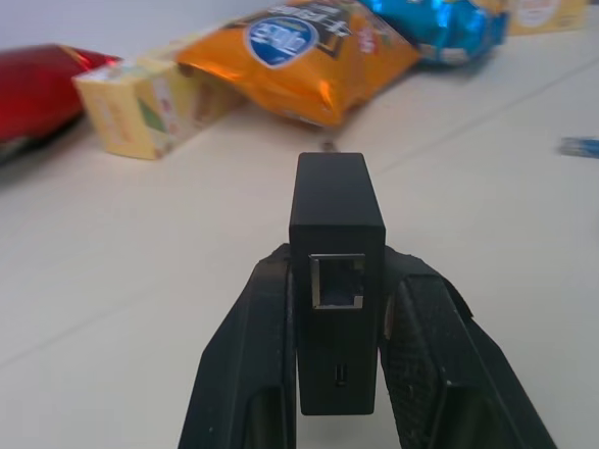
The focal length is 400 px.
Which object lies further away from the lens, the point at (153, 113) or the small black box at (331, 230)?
The point at (153, 113)
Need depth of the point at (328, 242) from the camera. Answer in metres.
0.077 metres
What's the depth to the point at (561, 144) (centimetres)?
28.0 centimetres
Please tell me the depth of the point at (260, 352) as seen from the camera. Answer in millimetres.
62 millimetres
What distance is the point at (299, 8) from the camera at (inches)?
13.1 inches
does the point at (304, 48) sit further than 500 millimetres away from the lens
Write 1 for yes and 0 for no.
0
